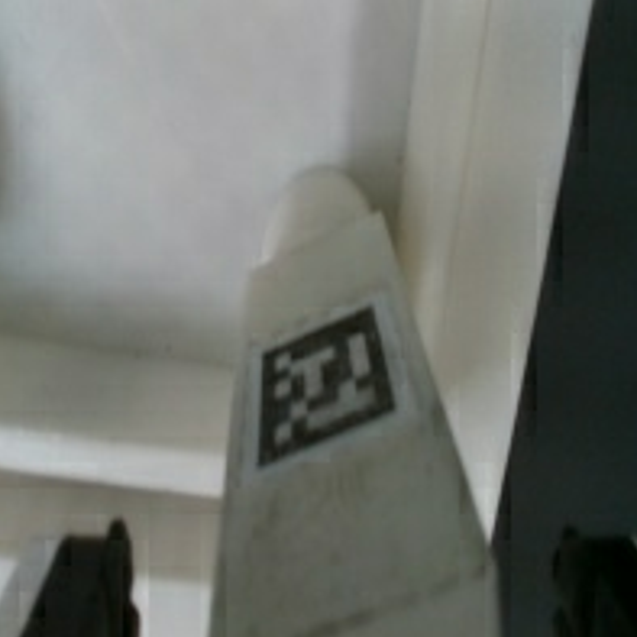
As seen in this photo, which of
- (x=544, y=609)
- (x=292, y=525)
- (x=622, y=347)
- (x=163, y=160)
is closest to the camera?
(x=292, y=525)

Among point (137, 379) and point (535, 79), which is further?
point (137, 379)

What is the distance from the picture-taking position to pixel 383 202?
13.5 cm

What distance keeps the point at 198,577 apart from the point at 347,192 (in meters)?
0.065

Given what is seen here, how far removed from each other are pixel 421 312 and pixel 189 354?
6.5 centimetres

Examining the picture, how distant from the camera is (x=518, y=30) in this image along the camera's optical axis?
3.96 inches

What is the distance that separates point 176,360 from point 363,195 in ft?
0.189

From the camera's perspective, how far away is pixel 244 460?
0.074 metres

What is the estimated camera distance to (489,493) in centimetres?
12.6

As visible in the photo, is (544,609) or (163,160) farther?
(544,609)

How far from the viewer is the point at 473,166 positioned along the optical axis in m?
0.107

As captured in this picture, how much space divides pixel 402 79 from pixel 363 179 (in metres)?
0.017

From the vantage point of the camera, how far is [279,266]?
106 mm

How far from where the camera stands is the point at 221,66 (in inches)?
4.91

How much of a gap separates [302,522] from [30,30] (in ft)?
0.336

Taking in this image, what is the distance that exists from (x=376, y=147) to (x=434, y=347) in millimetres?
34

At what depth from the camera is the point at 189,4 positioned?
0.398 ft

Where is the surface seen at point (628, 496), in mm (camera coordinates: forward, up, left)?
(165, -32, -98)

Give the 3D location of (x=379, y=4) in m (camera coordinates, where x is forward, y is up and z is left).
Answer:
(0.123, 0.043, -0.015)

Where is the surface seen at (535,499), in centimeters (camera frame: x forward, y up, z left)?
(16.3, -3.2, -6.8)

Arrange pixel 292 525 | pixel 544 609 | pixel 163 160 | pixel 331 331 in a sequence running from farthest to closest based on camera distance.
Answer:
pixel 544 609
pixel 163 160
pixel 331 331
pixel 292 525

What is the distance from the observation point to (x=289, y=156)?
131 millimetres

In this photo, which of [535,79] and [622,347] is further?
[622,347]
